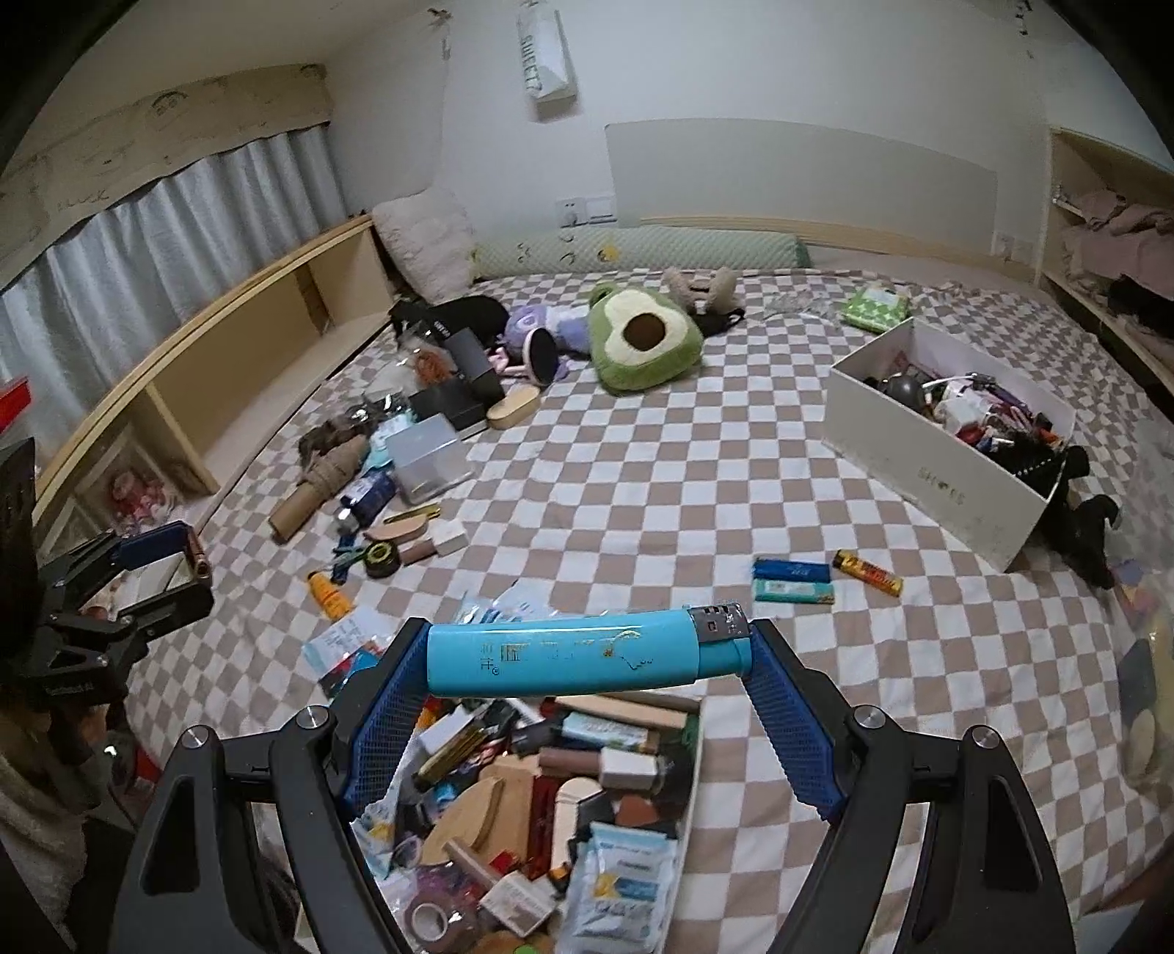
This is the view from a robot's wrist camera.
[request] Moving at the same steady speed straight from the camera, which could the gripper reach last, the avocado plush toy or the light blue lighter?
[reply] the avocado plush toy
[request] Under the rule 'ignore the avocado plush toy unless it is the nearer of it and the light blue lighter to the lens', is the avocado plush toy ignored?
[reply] yes
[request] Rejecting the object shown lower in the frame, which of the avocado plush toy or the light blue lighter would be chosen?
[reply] the avocado plush toy
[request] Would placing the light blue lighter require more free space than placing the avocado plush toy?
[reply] no
